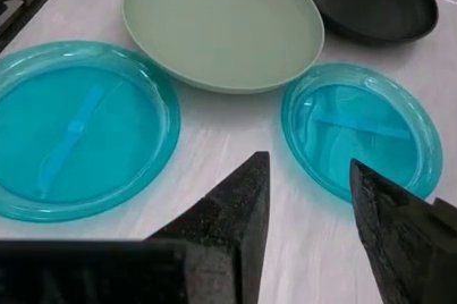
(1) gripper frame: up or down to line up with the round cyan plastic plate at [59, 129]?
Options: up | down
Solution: down
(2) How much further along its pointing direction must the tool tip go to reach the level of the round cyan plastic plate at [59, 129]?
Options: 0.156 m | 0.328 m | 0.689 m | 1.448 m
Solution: 0.156 m
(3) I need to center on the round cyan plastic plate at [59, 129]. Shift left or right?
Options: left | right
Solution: left
